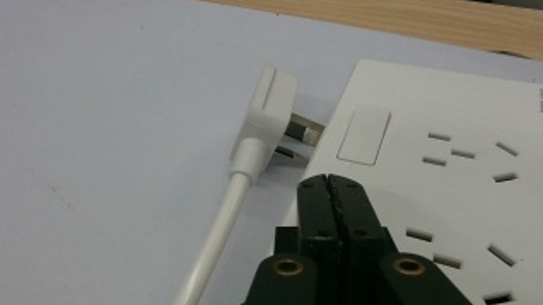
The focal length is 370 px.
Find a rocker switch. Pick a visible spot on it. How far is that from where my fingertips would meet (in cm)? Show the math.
Where the fingertips would meet: pixel (324, 205), depth ≈ 11.2 cm
Rocker switch: pixel (364, 137), depth ≈ 14.0 cm
Ahead = object depth - fingertip depth = 14.0 - 11.2 = 2.8 cm
Right of the fingertips ≈ 1.7 cm
Down from the fingertips ≈ -2.4 cm
Total distance = sqrt(ahead^2 + right^2 + down^2) = sqrt(2.8^2 + 1.7^2 + (-2.4)^2) = 4.1 cm
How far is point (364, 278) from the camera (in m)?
0.073
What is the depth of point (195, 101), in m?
0.202
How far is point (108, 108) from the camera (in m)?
0.205
